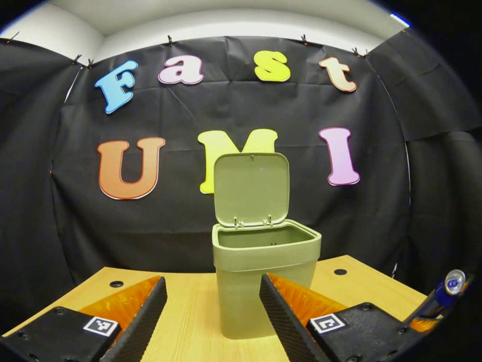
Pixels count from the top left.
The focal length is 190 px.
lens-to-lid @ (250, 174) distance: 42.6 cm
estimated width of the lid @ (250, 174): 17.6 cm
distance from camera to the green garbage bin @ (282, 256): 26.6 cm
